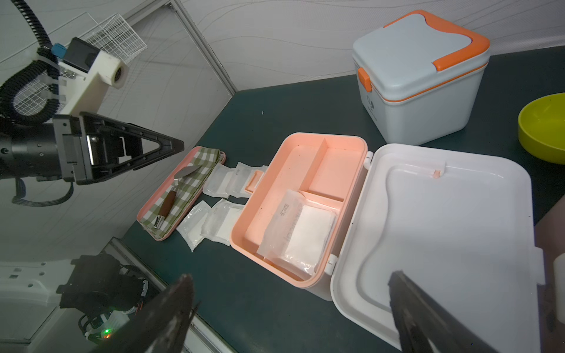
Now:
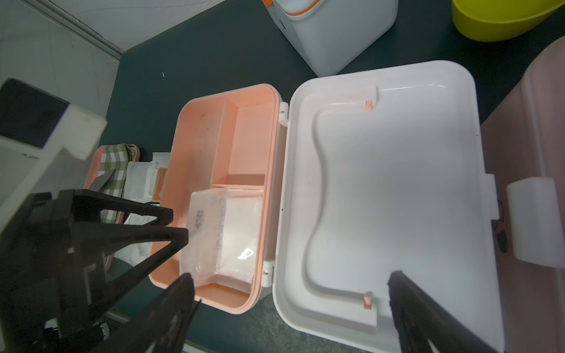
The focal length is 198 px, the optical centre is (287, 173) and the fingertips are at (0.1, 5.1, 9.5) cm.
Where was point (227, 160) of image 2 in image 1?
[311, 179]
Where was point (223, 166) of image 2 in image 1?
[308, 183]
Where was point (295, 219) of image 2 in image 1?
[359, 236]
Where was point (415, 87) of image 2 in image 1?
[479, 171]
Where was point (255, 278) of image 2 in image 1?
[320, 265]
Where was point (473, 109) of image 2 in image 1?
[528, 198]
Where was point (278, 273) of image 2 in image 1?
[338, 270]
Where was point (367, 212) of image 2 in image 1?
[421, 251]
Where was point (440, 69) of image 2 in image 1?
[502, 163]
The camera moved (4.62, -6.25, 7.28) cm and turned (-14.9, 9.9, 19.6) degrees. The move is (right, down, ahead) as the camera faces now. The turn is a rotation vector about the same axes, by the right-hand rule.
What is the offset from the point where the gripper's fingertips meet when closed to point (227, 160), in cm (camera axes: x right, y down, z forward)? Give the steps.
Match in image 1: (311, 179)
Lens distortion: small
With the camera's turn undone = (311, 179) rotated by (14.9, -9.9, -19.6) degrees = (269, 125)
Disparity in x = 269 − 227 = 42 px
Pixels from centre = 269 − 287 = -18 px
Depth = (focal length × move right − pixels from centre × move ahead) / disparity = (198 × 4.62 − (-18) × 7.28) / 42 = (914.76 − (-131.04)) / 42 = 1045.8 / 42 = 24.9 cm
Right of the camera = (x − centre x) × depth / focal length = (227 − 287) × 24.9 / 198 = -7.5 cm
Down from the camera = (y − centre y) × depth / focal length = (160 − 173) × 24.9 / 198 = -1.6 cm
From the fingertips = (right, down, depth) − fingertips = (-7.5, -1.6, 24.9) − (0.1, 5.1, 9.5) = (-7.6, -6.7, 15.4) cm
Is that point where the fingertips would close? no
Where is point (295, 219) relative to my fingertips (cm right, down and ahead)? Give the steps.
Match in image 1: (359, 236)
Lens distortion: small
With the camera's turn undone = (359, 236) rotated by (14.9, -9.9, -19.6) degrees = (328, 162)
Disparity in y = 162 − 219 = -57 px
Pixels from centre = 162 − 173 = -11 px
Depth = (focal length × move down − pixels from centre × move ahead) / disparity = (198 × (-6.25) − (-11) × 7.28) / (-57) = (-1237.5 − (-80.08)) / (-57) = -1157.42 / (-57) = 20.3 cm
Right of the camera ≈ 0.9 cm
Down from the camera ≈ 4.4 cm
From the fingertips = (right, down, depth) − fingertips = (0.9, 4.4, 20.3) − (0.1, 5.1, 9.5) = (0.8, -0.7, 10.8) cm
Is that point where the fingertips would close? no
